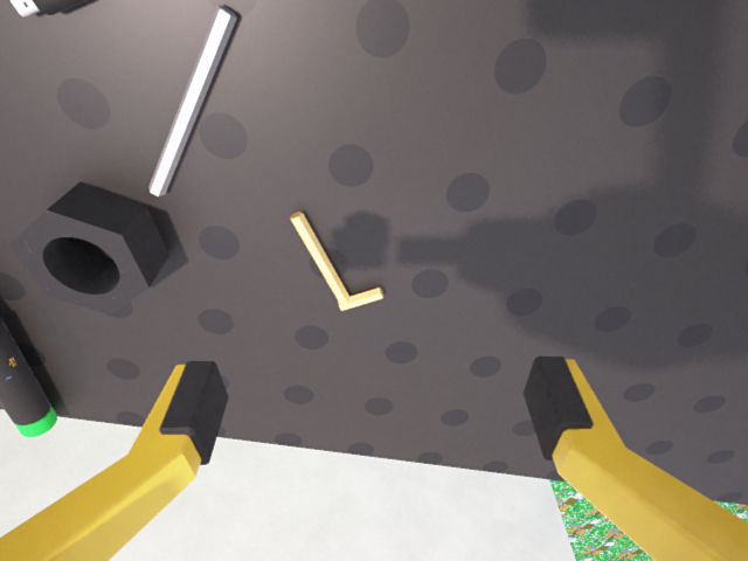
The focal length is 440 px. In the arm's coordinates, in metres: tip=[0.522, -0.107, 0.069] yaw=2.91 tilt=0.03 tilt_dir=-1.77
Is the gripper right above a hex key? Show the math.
Hex key: at (329, 268)
Going straight down, the gripper lands at: (373, 199)
Offset right in the image ≈ -0.017 m
Offset up in the image ≈ -0.027 m
Image right, in the arm's axes = (cos(yaw), sin(yaw)) = (cos(2.91), sin(2.91)) = (-0.973, 0.230)
Image up, in the arm's axes = (-sin(yaw), cos(yaw)) = (-0.230, -0.973)
Move = offset right * image right + offset up * image up = -0.017 * (-0.973, 0.230) + (-0.027) * (-0.230, -0.973) = (0.023, 0.022) m
Goal = tip + move = (0.522, -0.107) + (0.023, 0.022) = (0.545, -0.085) m
Length of the move = sqrt(0.023^2 + 0.022^2) = 0.032 m
Lined up (within 0.02 m)? 0.032 >= 0.02, so no
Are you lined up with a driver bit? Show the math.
Driver bit: at (193, 97)
Going straight down, the gripper lands at: (373, 199)
Offset right in the image ≈ -0.054 m
Offset up in the image ≈ 0.038 m
Image right, in the arm's axes = (cos(yaw), sin(yaw)) = (cos(2.91), sin(2.91)) = (-0.973, 0.230)
Image up, in the arm's axes = (-sin(yaw), cos(yaw)) = (-0.230, -0.973)
Move = offset right * image right + offset up * image up = -0.054 * (-0.973, 0.230) + 0.038 * (-0.230, -0.973) = (0.044, -0.049) m
Goal = tip + move = (0.522, -0.107) + (0.044, -0.049) = (0.566, -0.156) m
Length of the move = sqrt(0.044^2 + (-0.049)^2) = 0.066 m
Lined up (within 0.02 m)? 0.066 >= 0.02, so no
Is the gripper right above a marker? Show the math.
Marker: at (22, 390)
Going straight down, the gripper lands at: (373, 199)
Offset right in the image ≈ -0.163 m
Offset up in the image ≈ -0.089 m
Image right, in the arm's axes = (cos(yaw), sin(yaw)) = (cos(2.91), sin(2.91)) = (-0.973, 0.230)
Image up, in the arm's axes = (-sin(yaw), cos(yaw)) = (-0.230, -0.973)
Move = offset right * image right + offset up * image up = -0.163 * (-0.973, 0.230) + (-0.089) * (-0.230, -0.973) = (0.179, 0.049) m
Goal = tip + move = (0.522, -0.107) + (0.179, 0.049) = (0.701, -0.058) m
Length of the move = sqrt(0.179^2 + 0.049^2) = 0.186 m
Lined up (within 0.02 m)? 0.186 >= 0.02, so no
